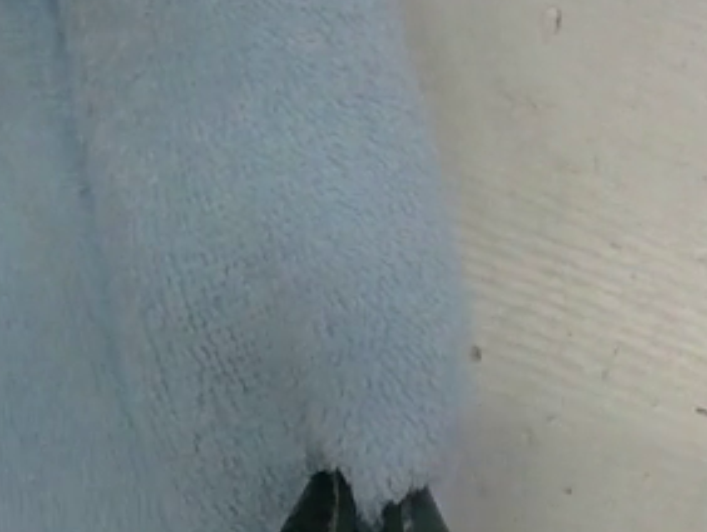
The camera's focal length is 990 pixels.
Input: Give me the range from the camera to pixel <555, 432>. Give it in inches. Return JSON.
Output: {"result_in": 7.3}
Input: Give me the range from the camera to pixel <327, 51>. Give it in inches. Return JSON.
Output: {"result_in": 6.7}
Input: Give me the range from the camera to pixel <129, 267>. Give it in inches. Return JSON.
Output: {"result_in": 6.7}
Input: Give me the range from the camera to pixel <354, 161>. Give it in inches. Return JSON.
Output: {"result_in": 6.6}
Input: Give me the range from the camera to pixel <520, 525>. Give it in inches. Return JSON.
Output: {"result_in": 7.2}
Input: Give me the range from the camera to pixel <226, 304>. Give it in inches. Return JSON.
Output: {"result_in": 6.4}
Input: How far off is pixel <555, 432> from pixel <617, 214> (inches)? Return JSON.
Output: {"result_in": 1.7}
